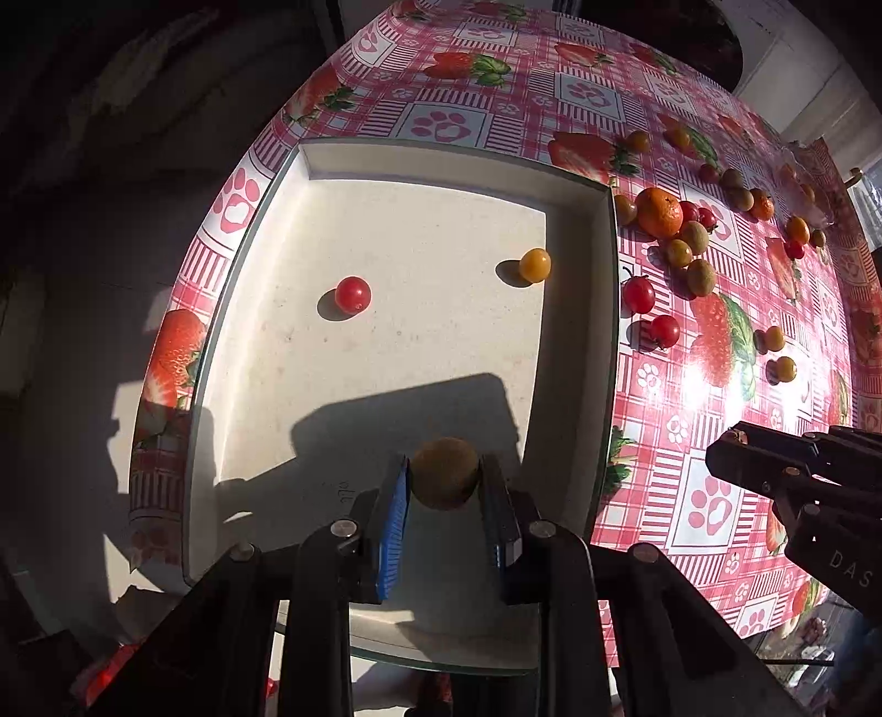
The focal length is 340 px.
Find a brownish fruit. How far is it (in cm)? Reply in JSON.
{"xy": [445, 464], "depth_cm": 11.1}
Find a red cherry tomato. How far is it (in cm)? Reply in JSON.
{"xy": [353, 292], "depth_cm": 17.6}
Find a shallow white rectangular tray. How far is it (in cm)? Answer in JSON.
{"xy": [304, 401], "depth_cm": 18.2}
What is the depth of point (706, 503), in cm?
17.5
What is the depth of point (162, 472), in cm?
15.7
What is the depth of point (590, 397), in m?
0.174
